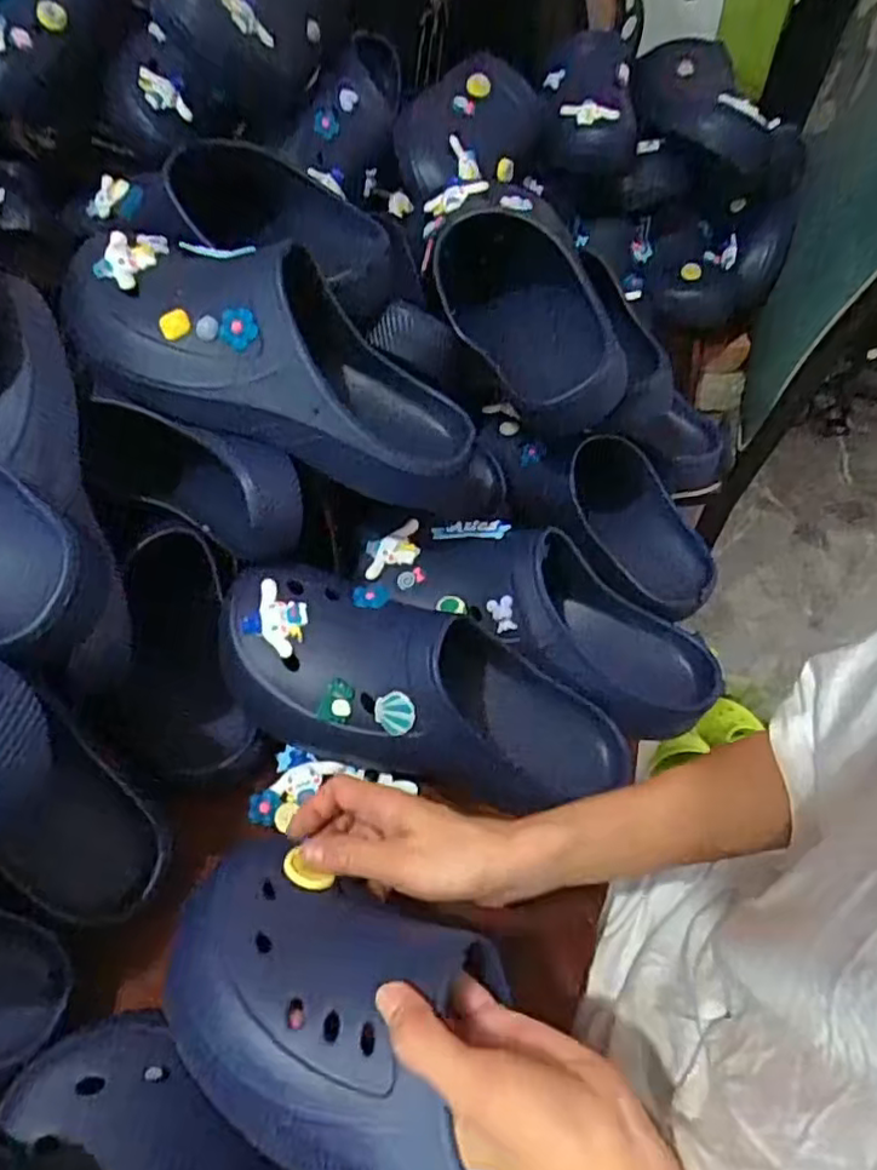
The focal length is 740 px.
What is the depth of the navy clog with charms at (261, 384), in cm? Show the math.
Opposite edges: (60, 298), (504, 482)
Physical size ≈ 31.7 cm
Size in the image = √((504 - 60)² + (482 - 298)²) = 481 px
Distance = focal length · physical size / size in the image = 740 · 31.7 / 481 = 48.8 cm
